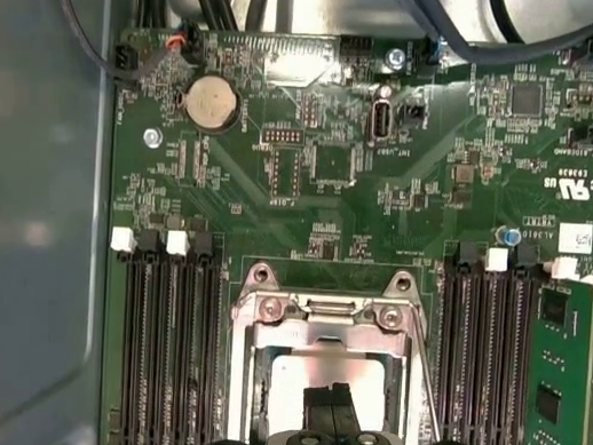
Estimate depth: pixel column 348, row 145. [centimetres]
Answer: 17.8 cm.
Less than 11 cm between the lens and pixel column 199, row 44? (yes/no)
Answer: No
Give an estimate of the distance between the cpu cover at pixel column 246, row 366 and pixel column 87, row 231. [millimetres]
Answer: Straight line: 80 mm.
